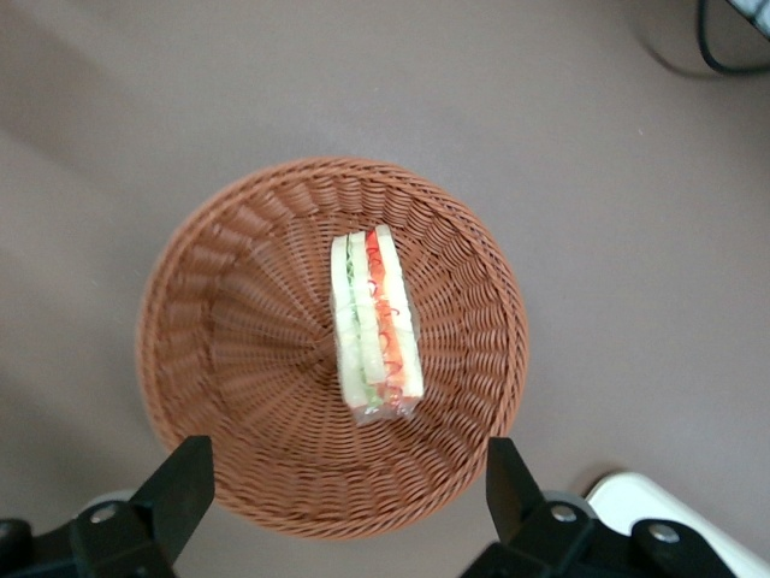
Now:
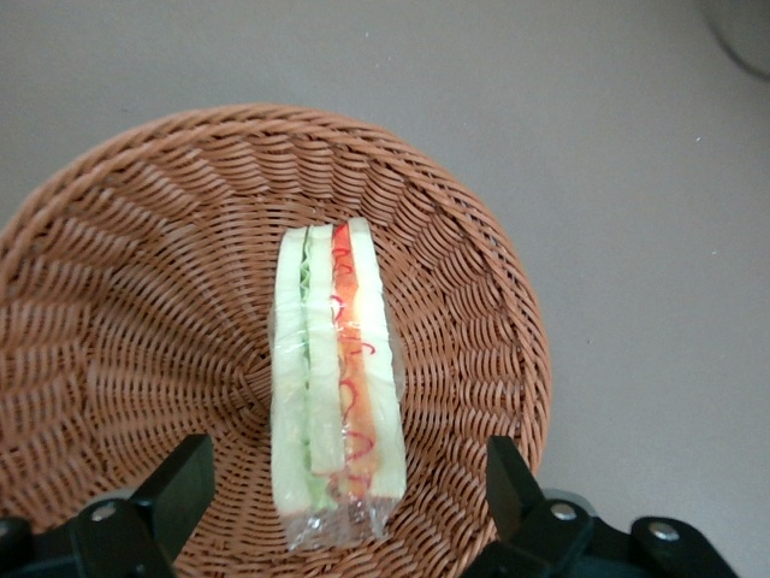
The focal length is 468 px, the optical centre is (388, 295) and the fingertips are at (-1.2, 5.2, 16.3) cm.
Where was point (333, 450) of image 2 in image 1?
[378, 371]
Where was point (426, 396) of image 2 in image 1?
[443, 346]
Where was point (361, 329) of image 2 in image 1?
[389, 300]
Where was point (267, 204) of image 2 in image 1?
[318, 221]
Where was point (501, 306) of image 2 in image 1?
[487, 277]
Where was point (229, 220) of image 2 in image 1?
[293, 235]
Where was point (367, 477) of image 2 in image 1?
[400, 386]
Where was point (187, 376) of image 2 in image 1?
[276, 344]
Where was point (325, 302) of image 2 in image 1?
[365, 285]
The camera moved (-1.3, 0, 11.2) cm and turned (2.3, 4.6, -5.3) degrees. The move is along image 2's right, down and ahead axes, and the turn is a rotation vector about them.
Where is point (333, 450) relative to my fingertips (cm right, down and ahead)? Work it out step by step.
In image 1: (378, 371)
Lens distortion: small
With the camera's turn undone = (378, 371) rotated by (-2.3, -4.6, 5.3) degrees = (332, 388)
Parallax in y = 388 - 450 = -62 px
Pixels from centre = 388 - 295 = 93 px
Depth = (focal length * move down - pixels from centre * move ahead) / parallax = (468 * 0 - 93 * 11.2) / (-62) = (0 - 1041.6) / (-62) = -1041.6 / (-62) = 16.8 cm
Right of the camera = (x - centre x) * depth / focal length = (333 - 388) * 16.8 / 468 = -2.0 cm
Down from the camera = (y - centre y) * depth / focal length = (450 - 295) * 16.8 / 468 = 5.6 cm
Offset = (right, down, depth) - fingertips = (-2.0, 5.6, 16.8) - (-1.2, 5.2, 16.3) = (-0.8, 0.4, 0.5) cm
If I closed now, would that point be between the fingertips? yes
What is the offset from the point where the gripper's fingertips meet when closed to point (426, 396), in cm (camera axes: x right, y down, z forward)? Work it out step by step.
In image 1: (443, 346)
Lens distortion: small
With the camera's turn undone = (443, 346) rotated by (-2.3, -4.6, 5.3) degrees = (400, 368)
Parallax in y = 368 - 396 = -28 px
Pixels from centre = 368 - 295 = 73 px
Depth = (focal length * move down - pixels from centre * move ahead) / parallax = (468 * 0 - 73 * 11.2) / (-28) = (0 - 817.6) / (-28) = -817.6 / (-28) = 29.2 cm
Right of the camera = (x - centre x) * depth / focal length = (426 - 388) * 29.2 / 468 = 2.4 cm
Down from the camera = (y - centre y) * depth / focal length = (396 - 295) * 29.2 / 468 = 6.3 cm
Offset = (right, down, depth) - fingertips = (2.4, 6.3, 29.2) - (-1.2, 5.2, 16.3) = (3.6, 1.1, 12.9) cm
If I closed now, would that point be between the fingertips? no
